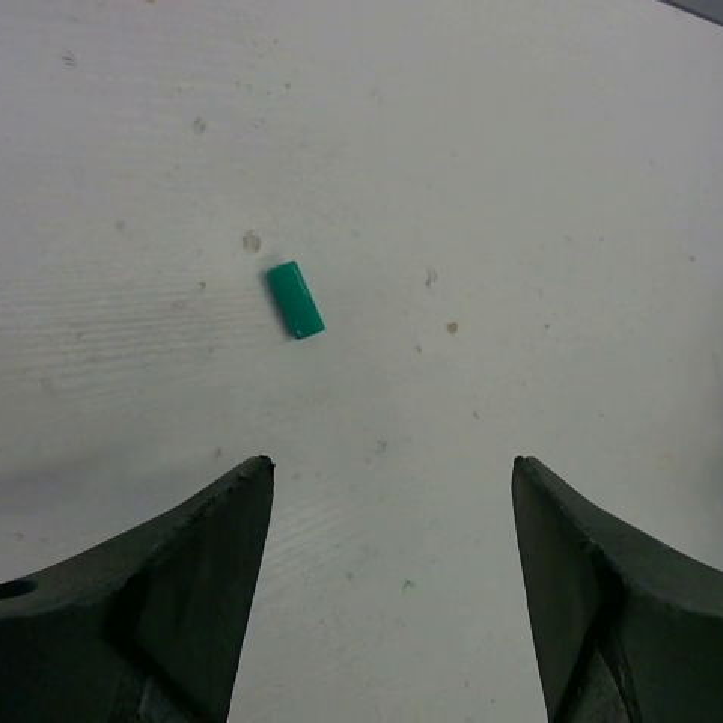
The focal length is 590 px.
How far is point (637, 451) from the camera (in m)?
0.396
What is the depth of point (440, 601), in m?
0.289
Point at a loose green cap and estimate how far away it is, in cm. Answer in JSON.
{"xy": [294, 300], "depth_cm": 23.8}
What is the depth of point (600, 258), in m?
0.372
